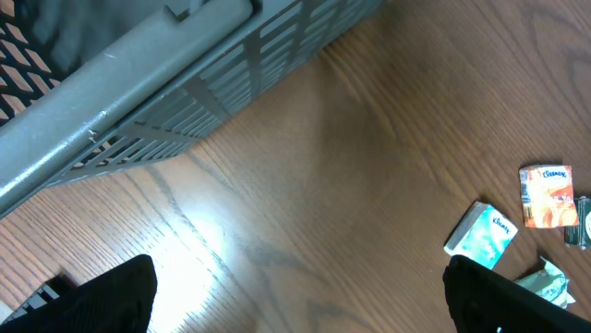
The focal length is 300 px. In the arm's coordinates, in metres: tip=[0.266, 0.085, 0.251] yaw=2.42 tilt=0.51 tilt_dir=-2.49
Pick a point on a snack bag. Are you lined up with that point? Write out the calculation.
Snack bag: at (547, 179)
Spot straight below the gripper: (272, 204)
Error right in the picture ≈ 0.325 m
Error up in the picture ≈ 0.034 m
Picture right, in the arm's axes = (cos(yaw), sin(yaw)) = (cos(2.42), sin(2.42)) = (-0.751, 0.661)
Picture up, in the arm's axes = (-sin(yaw), cos(yaw)) = (-0.661, -0.751)
Move = error right · picture right + error up · picture up = 0.325 · (-0.751, 0.661) + 0.034 · (-0.661, -0.751) = (-0.267, 0.189) m
New position = tip + move = (0.266, 0.085) + (-0.267, 0.189) = (-0.001, 0.274) m
Length of the move = √((-0.267)² + 0.189²) = 0.327 m
Lined up (within 0.02 m)? 0.327 ≥ 0.02, so no
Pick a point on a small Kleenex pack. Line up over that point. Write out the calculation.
Small Kleenex pack: at (483, 235)
Spot straight below the gripper: (272, 204)
Error right in the picture ≈ 0.245 m
Error up in the picture ≈ -0.031 m
Picture right, in the arm's axes = (cos(yaw), sin(yaw)) = (cos(2.42), sin(2.42)) = (-0.751, 0.661)
Picture up, in the arm's axes = (-sin(yaw), cos(yaw)) = (-0.661, -0.751)
Move = error right · picture right + error up · picture up = 0.245 · (-0.751, 0.661) + (-0.031) · (-0.661, -0.751) = (-0.164, 0.185) m
New position = tip + move = (0.266, 0.085) + (-0.164, 0.185) = (0.102, 0.270) m
Length of the move = √((-0.164)² + 0.185²) = 0.247 m
Lined up to begin with (within 0.02 m)? 0.247 ≥ 0.02, so no
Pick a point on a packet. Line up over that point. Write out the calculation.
Packet: at (547, 282)
Spot straight below the gripper: (272, 204)
Error right in the picture ≈ 0.330 m
Error up in the picture ≈ -0.089 m
Picture right, in the arm's axes = (cos(yaw), sin(yaw)) = (cos(2.42), sin(2.42)) = (-0.751, 0.661)
Picture up, in the arm's axes = (-sin(yaw), cos(yaw)) = (-0.661, -0.751)
Move = error right · picture right + error up · picture up = 0.330 · (-0.751, 0.661) + (-0.089) · (-0.661, -0.751) = (-0.189, 0.285) m
New position = tip + move = (0.266, 0.085) + (-0.189, 0.285) = (0.077, 0.370) m
Length of the move = √((-0.189)² + 0.285²) = 0.342 m
Lined up to begin with (within 0.02 m)? 0.342 ≥ 0.02, so no
